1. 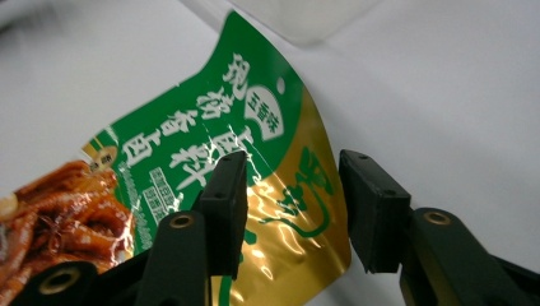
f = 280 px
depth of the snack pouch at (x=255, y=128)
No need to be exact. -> About 157 mm
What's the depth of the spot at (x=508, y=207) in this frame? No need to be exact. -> About 118 mm
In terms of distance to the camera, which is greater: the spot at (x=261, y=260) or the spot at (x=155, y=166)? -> The spot at (x=155, y=166)
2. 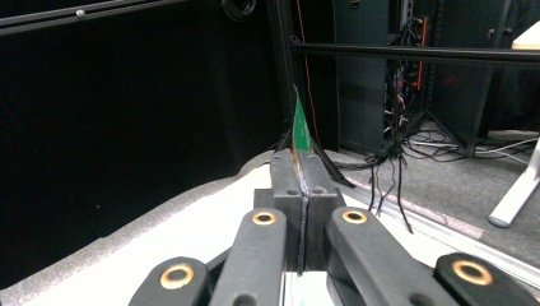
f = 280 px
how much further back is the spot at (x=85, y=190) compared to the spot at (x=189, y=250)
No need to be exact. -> About 722 mm
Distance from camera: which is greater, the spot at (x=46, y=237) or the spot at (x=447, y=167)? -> The spot at (x=447, y=167)
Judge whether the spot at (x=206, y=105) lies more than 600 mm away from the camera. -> Yes
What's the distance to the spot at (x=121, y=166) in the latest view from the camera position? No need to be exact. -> About 1211 mm
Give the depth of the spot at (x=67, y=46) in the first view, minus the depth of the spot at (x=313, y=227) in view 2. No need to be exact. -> 217 mm
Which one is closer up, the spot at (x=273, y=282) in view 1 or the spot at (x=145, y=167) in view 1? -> The spot at (x=273, y=282) in view 1
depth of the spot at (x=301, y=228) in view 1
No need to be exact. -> About 125 mm
